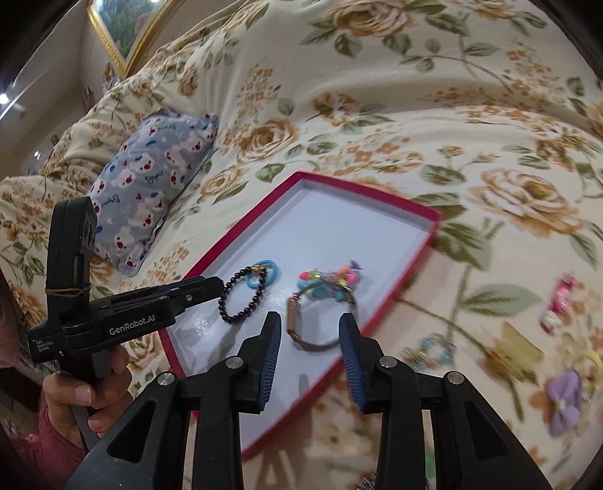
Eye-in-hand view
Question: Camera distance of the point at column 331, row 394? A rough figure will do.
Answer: 6 inches.

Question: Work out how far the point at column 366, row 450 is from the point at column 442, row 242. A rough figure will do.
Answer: 8 inches.

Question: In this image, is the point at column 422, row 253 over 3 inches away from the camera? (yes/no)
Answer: Yes.

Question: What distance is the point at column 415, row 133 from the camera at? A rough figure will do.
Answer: 13 inches.

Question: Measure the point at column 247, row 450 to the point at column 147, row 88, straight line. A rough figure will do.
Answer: 42 inches.

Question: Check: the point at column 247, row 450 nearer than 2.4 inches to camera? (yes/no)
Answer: No.

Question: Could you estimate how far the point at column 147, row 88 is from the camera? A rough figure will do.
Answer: 22 inches.

